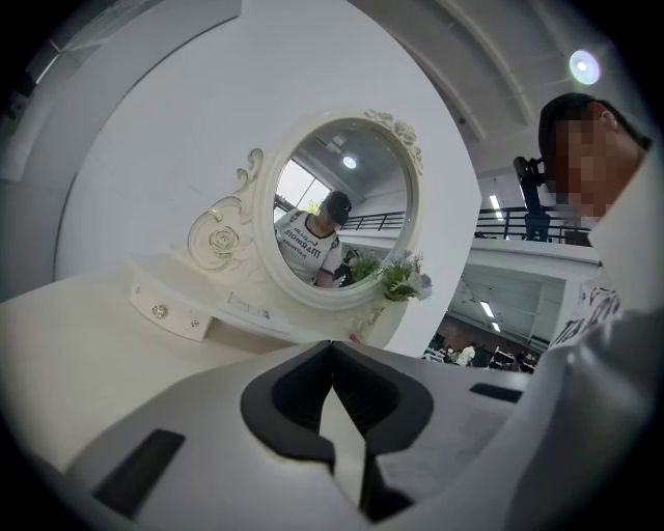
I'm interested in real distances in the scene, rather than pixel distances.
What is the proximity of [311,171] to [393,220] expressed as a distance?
0.329 m

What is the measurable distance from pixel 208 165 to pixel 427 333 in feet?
3.556

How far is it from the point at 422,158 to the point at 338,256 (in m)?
0.520

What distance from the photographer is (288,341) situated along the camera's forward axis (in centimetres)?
31.6

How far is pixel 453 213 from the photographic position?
2.061 feet

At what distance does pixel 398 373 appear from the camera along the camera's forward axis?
0.063 m

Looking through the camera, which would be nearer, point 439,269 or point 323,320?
point 323,320

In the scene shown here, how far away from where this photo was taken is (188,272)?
29.3 cm

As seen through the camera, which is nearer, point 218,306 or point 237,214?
point 218,306

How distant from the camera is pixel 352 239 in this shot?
0.491 m

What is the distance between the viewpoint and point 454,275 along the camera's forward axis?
71.8cm

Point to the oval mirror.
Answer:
(337, 213)

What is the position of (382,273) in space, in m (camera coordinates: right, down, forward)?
(0.163, 0.025, 0.462)

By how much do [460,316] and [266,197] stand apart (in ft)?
18.205

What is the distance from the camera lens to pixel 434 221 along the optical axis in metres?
0.566

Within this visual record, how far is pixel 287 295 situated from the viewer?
0.396 metres

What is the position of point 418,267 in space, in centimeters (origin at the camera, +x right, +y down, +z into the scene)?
(23.9, 0.5, 38.5)
